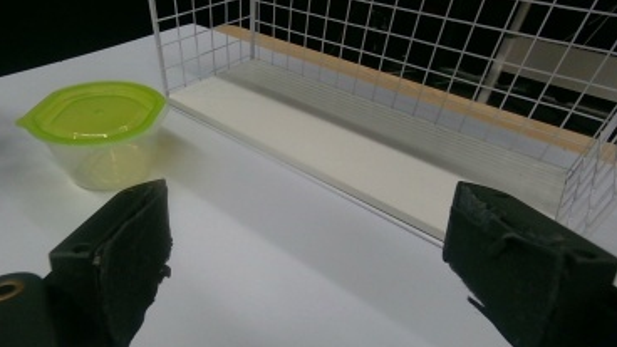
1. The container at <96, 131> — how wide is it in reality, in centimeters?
10.0 centimeters.
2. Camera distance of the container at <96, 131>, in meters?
0.278 meters.
